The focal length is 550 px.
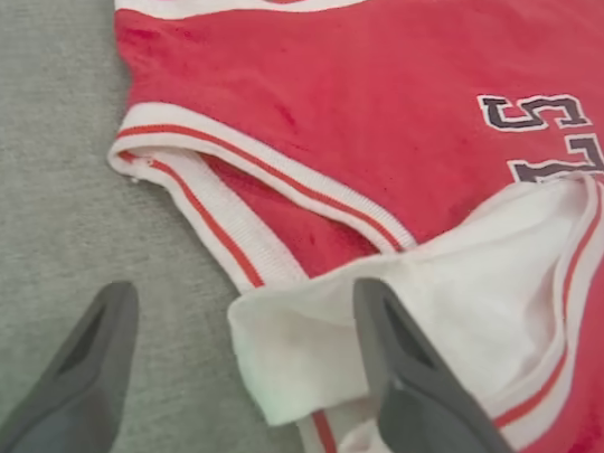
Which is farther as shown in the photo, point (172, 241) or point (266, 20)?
point (266, 20)

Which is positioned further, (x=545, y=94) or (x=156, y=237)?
(x=545, y=94)

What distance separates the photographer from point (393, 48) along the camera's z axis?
0.256 metres

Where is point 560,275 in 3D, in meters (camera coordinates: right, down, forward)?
(0.078, 0.014, 0.172)

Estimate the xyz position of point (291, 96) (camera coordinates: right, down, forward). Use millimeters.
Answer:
(-4, -52, 213)

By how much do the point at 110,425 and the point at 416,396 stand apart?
0.046 m

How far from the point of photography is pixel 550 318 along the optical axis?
6.44 inches

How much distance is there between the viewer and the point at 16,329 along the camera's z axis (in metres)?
0.144

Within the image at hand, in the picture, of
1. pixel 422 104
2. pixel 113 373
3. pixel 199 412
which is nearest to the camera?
pixel 113 373

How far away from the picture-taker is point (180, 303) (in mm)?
161

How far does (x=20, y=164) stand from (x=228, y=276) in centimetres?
8.0

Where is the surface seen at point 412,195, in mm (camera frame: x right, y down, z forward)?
(39, -12, 200)

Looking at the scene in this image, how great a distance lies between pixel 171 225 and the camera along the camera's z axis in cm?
17.7

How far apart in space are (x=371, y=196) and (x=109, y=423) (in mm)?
128

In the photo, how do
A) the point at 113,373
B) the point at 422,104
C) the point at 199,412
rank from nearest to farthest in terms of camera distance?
the point at 113,373 < the point at 199,412 < the point at 422,104

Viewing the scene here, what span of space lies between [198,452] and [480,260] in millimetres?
94

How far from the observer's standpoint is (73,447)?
0.239ft

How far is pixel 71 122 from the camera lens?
0.192 m

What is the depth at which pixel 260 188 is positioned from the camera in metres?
0.186

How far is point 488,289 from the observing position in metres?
0.159

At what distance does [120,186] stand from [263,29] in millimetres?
103

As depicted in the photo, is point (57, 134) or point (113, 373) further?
point (57, 134)

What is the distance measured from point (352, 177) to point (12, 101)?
0.421 ft
